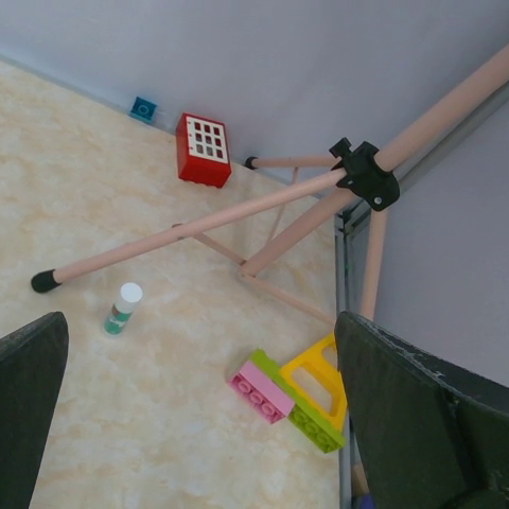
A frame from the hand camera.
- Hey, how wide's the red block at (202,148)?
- 6.8 centimeters
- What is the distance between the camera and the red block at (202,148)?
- 60.8 centimeters
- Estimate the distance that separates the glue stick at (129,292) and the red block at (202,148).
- 27.9 centimeters
